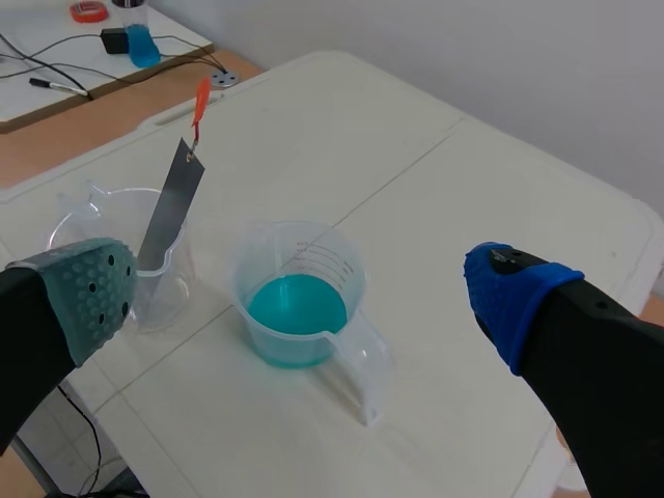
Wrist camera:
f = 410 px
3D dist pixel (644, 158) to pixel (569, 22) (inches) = 8.4
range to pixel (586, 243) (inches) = 16.9
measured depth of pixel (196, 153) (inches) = 18.6
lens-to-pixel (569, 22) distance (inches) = 21.0
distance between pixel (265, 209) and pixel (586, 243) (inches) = 13.5
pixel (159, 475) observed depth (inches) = 10.6
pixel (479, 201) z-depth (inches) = 18.0
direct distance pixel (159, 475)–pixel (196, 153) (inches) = 13.2
